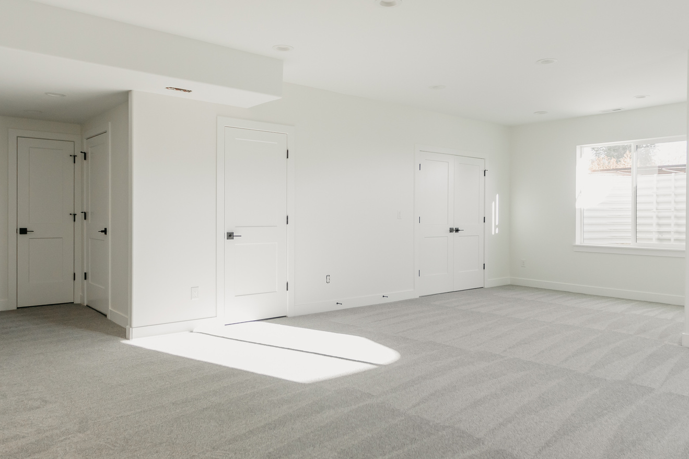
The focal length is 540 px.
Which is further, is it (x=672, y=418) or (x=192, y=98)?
(x=192, y=98)

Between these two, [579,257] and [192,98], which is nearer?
[192,98]

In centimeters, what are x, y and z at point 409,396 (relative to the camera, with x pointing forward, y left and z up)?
(352, -43, -111)

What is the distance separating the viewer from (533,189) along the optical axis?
895cm

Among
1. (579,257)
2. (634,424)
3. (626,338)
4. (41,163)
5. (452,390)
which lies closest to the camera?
(634,424)

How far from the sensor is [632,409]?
328cm

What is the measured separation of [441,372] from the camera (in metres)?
4.09

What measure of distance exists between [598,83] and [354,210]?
3.26 metres

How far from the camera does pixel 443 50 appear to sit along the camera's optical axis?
5028 mm

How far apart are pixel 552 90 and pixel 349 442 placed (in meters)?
5.28

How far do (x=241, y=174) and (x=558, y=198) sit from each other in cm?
528

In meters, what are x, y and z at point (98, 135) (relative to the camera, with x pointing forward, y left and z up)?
(6.49, 2.91, 1.12)

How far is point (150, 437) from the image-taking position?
115 inches

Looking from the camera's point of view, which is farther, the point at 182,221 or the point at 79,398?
the point at 182,221

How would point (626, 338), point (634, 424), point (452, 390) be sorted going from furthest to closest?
1. point (626, 338)
2. point (452, 390)
3. point (634, 424)

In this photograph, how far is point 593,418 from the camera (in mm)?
3130

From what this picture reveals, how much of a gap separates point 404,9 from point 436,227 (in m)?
4.44

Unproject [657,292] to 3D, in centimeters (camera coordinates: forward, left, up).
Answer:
(741, -442, -88)

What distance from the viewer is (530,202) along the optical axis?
9001 millimetres

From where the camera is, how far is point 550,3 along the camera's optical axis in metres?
3.86

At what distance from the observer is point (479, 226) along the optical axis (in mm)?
8767

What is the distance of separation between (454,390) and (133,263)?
11.0 ft

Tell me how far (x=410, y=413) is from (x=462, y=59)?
3.57m
